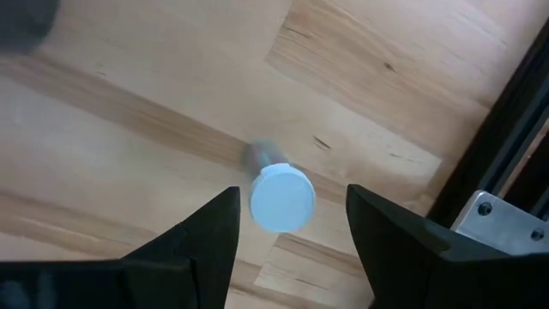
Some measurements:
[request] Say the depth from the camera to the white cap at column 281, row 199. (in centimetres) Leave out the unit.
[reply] 10.6
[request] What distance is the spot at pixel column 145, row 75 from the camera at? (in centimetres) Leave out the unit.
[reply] 14.6
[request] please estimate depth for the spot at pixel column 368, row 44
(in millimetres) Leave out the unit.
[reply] 158
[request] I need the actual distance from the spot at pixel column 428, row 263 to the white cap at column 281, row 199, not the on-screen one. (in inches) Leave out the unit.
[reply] 2.2
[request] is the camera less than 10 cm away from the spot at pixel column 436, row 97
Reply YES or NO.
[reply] NO.
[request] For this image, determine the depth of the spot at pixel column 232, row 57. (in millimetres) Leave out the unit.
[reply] 149
